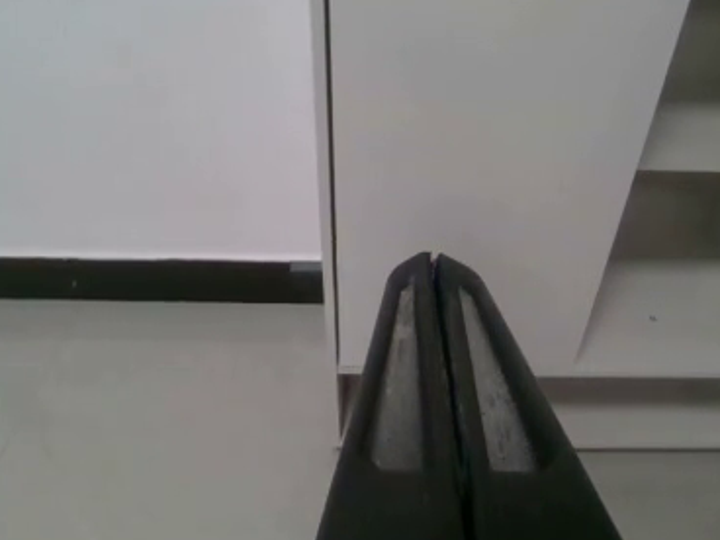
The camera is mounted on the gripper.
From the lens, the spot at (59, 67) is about 81.9 cm away.
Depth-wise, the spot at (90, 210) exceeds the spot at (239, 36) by 14.1 cm.
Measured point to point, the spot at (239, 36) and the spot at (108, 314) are 46.6 cm apart.
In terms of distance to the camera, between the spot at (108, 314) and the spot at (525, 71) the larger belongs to the spot at (108, 314).
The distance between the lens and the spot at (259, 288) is 98.9 cm.
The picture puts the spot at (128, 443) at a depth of 81.3 cm.
